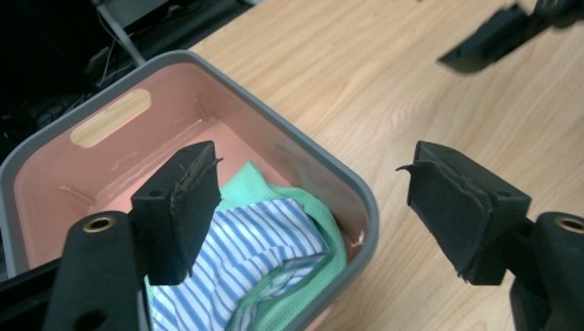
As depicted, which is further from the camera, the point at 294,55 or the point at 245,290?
the point at 294,55

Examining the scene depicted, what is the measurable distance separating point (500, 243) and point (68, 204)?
0.350 meters

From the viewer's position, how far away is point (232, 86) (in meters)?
0.244

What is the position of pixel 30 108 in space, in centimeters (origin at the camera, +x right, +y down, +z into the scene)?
(-148.1, -32.6, 168.1)

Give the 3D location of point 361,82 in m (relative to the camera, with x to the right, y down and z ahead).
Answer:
(0.079, -0.095, 0.341)

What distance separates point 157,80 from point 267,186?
6.36 inches

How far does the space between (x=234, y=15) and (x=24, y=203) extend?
5.835 feet

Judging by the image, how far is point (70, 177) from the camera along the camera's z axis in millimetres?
293

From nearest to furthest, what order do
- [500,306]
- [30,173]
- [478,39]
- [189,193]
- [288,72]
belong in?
[189,193]
[478,39]
[500,306]
[30,173]
[288,72]

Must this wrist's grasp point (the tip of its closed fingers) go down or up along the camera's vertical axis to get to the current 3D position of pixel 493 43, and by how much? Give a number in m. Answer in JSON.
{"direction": "up", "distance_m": 0.063}

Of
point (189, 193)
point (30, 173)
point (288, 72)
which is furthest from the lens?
point (288, 72)

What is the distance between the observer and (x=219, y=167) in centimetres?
31.1

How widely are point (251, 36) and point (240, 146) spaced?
0.212m

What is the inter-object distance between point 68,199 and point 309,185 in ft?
0.793

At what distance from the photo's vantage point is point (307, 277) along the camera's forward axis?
0.221m

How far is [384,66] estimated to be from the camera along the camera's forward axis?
34.7 cm

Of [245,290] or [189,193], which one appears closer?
[189,193]

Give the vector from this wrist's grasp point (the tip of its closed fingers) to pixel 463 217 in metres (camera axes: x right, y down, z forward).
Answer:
(0.035, 0.011, -0.034)

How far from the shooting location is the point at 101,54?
175.3 centimetres

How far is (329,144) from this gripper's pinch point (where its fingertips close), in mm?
194

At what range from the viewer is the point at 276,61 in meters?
0.397

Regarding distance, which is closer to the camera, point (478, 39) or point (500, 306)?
point (478, 39)

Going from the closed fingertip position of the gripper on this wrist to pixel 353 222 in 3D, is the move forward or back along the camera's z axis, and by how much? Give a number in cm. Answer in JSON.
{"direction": "forward", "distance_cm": 10.4}

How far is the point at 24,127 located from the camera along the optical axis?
4.713 feet

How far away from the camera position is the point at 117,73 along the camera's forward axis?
66.14 inches

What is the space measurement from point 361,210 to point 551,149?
194 millimetres

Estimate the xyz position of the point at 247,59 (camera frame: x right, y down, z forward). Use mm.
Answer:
(-62, -146, 413)
